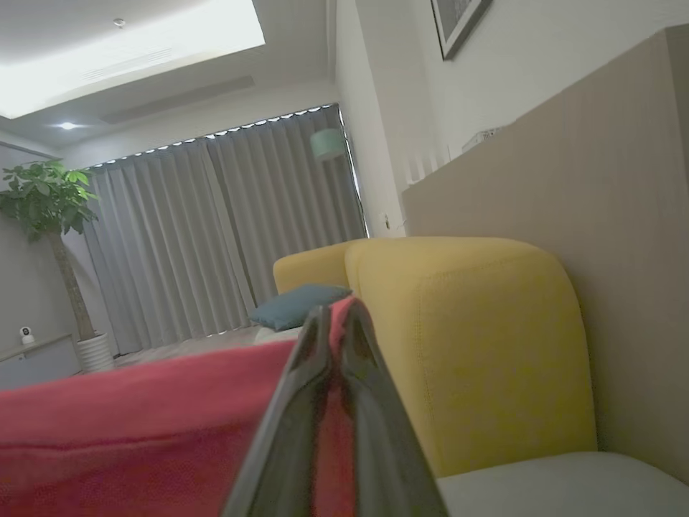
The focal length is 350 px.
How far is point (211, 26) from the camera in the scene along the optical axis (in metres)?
2.663

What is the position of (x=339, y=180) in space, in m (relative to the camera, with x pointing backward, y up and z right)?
(-3.844, 0.822, -0.054)

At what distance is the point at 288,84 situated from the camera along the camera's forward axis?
374.7 cm

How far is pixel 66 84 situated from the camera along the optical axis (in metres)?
2.806

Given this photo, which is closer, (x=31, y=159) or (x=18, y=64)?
(x=18, y=64)

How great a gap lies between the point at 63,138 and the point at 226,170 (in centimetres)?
164.9

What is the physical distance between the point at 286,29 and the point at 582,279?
3.020 metres

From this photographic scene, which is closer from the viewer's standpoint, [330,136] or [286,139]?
[330,136]

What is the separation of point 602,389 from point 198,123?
4.041 meters

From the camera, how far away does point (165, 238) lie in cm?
377.9

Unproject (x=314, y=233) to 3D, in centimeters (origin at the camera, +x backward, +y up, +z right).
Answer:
(-386.0, 26.4, -32.6)

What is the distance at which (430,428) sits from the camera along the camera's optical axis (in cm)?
60.5

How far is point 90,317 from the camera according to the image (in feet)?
11.116

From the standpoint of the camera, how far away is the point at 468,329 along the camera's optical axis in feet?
1.882

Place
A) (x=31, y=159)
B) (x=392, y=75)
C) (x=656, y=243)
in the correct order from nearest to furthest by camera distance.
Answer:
1. (x=656, y=243)
2. (x=392, y=75)
3. (x=31, y=159)

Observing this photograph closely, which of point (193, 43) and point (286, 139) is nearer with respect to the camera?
point (193, 43)

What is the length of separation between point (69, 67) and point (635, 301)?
12.312 feet

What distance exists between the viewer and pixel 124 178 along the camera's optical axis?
3.740m

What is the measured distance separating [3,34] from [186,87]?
131.0cm

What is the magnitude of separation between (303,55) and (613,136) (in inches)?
130.76

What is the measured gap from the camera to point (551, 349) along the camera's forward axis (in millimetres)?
578

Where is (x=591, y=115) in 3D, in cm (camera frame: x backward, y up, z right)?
(-52.5, 20.4, 35.3)

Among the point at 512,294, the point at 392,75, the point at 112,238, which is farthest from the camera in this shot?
the point at 112,238
